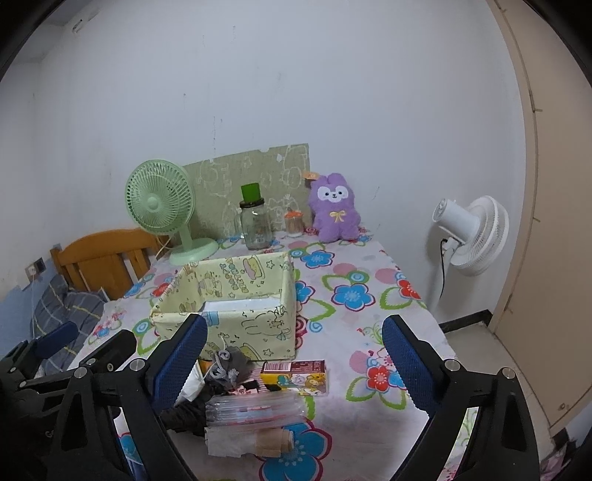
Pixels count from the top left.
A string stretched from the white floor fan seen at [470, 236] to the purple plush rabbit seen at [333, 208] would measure 46.9 centimeters.
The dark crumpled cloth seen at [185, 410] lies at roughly 19.0 centimeters from the camera.
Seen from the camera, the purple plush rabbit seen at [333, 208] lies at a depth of 62.5 centimeters.
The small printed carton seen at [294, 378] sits 22.3 centimeters from the camera.
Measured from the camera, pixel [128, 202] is 50.6 centimeters away.
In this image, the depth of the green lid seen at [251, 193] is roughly 60.0 centimeters.
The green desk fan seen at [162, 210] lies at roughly 51.7 centimeters from the camera.
